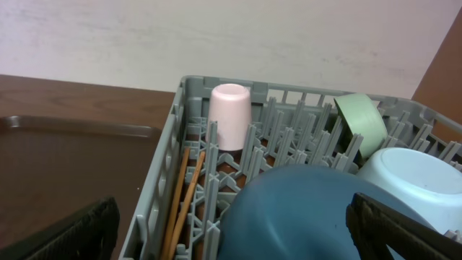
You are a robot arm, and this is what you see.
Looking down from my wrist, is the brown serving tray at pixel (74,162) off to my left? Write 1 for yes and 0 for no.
1

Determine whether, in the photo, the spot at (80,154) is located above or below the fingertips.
Above.

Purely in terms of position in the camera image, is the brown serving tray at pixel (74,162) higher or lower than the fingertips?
Higher.

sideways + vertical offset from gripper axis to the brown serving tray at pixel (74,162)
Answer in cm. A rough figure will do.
Left 23 centimetres; down 12 centimetres.

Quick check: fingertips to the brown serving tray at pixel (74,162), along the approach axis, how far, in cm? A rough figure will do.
22 centimetres.

